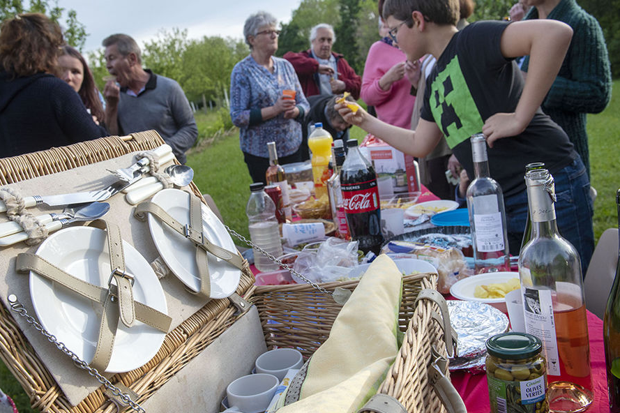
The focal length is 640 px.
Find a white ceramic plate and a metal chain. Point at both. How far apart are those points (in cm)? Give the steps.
White ceramic plate: at (86, 312), depth ≈ 84.9 cm
Metal chain: at (82, 363), depth ≈ 78.2 cm
Gap across the image ≈ 5.5 cm
Depth gap = 84.9 − 78.2 = 6.7 cm
Total distance = √(gap across the image² + depth gap²) = √(5.5² + 6.7²) = 8.7 cm
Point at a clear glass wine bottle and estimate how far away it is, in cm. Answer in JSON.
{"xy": [556, 301], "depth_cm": 74.8}
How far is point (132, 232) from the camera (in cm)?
98.6
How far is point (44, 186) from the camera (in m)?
0.926
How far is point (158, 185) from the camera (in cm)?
106.0
